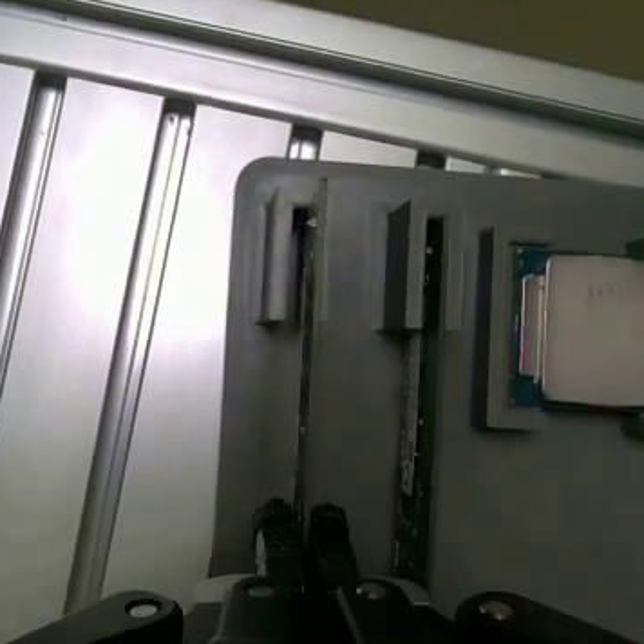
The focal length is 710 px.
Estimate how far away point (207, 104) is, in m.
0.216
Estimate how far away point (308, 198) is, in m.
0.185
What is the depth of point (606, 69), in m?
1.117
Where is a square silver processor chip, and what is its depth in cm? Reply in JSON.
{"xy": [605, 319], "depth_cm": 19.8}
